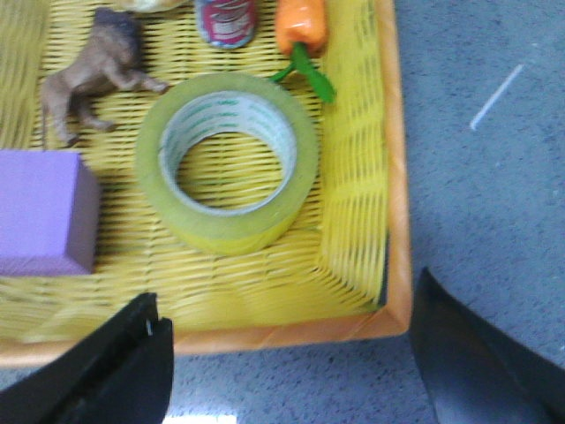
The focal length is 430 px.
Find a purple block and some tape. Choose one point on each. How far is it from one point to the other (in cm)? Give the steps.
Purple block: at (49, 193), depth ~ 23.7 cm
Tape: at (205, 106), depth ~ 28.4 cm
Offset across the image ~ 9.5 cm
Depth offset = 28.4 - 23.7 = 4.7 cm
Total distance = sqrt(offset across the image**2 + depth offset**2) = sqrt(9.5**2 + 4.7**2) = 10.6 cm
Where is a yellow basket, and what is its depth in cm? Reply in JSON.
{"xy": [311, 289], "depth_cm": 27.2}
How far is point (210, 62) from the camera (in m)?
0.348
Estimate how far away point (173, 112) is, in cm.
27.3
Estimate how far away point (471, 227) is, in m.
0.322
